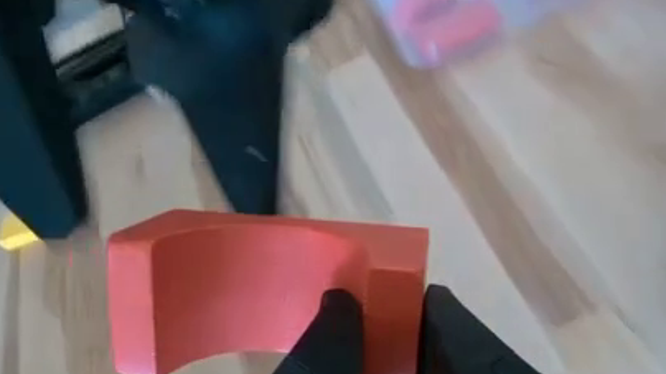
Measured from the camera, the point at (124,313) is eleven centimetres away.
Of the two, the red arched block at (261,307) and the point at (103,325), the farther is the point at (103,325).
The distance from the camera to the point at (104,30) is sixty-two centimetres.
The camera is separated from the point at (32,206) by ten centimetres.
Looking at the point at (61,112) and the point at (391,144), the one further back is the point at (391,144).
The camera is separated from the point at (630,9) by thirty-nine centimetres.
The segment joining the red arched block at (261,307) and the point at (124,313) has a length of three centimetres.
